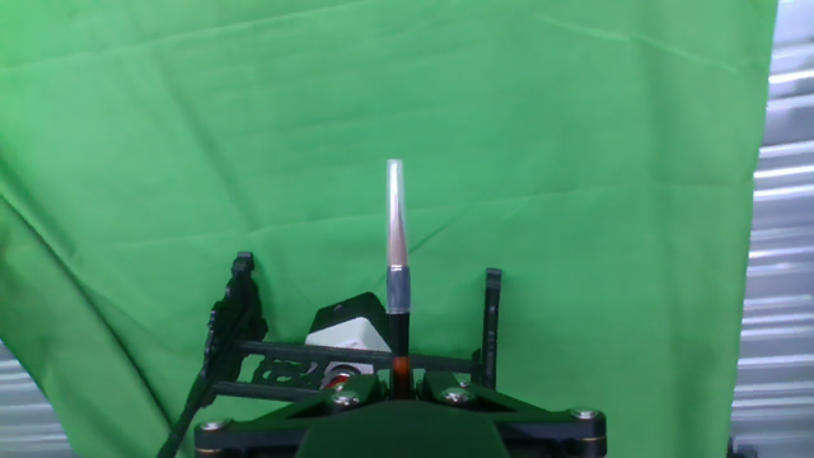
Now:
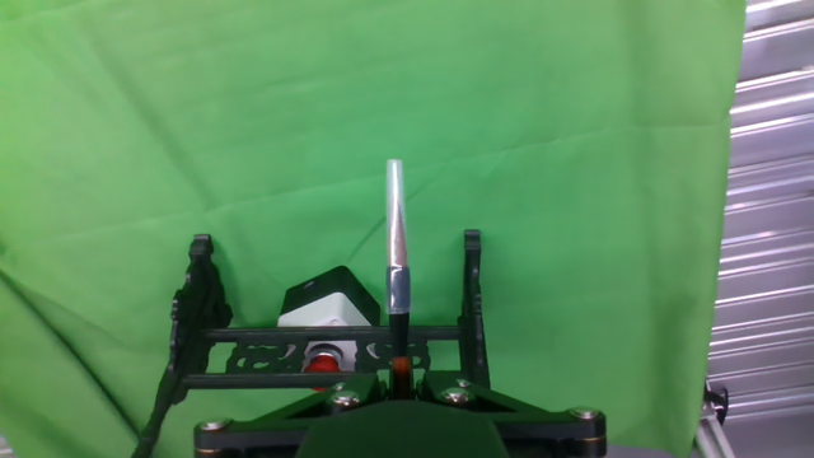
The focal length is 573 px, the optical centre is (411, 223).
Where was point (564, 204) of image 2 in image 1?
[584, 251]
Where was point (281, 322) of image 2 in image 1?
[308, 340]
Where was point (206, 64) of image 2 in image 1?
[258, 102]
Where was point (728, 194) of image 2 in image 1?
[751, 254]
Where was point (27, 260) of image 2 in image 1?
[91, 263]
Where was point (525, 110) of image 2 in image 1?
[548, 160]
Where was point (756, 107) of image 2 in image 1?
[781, 173]
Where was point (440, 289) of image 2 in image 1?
[461, 323]
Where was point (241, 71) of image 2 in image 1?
[288, 110]
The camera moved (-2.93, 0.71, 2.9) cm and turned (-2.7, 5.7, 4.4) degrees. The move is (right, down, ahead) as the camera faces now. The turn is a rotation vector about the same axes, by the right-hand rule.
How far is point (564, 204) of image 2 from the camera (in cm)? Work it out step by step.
Match in image 1: (584, 251)
Lens distortion: small
Without the rotation = (584, 251) rotated by (2.7, -5.7, -4.4) degrees = (524, 213)
Parallax in x = 524 - 564 = -40 px
Pixels from centre = 524 - 411 = 113 px
Depth = (focal length · move right - pixels from centre · move ahead) / parallax = (573 · (-2.93) - 113 · 2.9) / (-40) = (-1678.89 - 327.7) / (-40) = -2006.59 / (-40) = 50.2 cm
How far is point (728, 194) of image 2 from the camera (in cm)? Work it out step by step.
Match in image 1: (751, 254)
Lens distortion: small
Without the rotation = (751, 254) rotated by (2.7, -5.7, -4.4) degrees = (678, 203)
Parallax in x = 678 - 728 = -50 px
Pixels from centre = 678 - 411 = 267 px
Depth = (focal length · move right - pixels from centre · move ahead) / parallax = (573 · (-2.93) - 267 · 2.9) / (-50) = (-1678.89 - 774.3) / (-50) = -2453.19 / (-50) = 49.1 cm
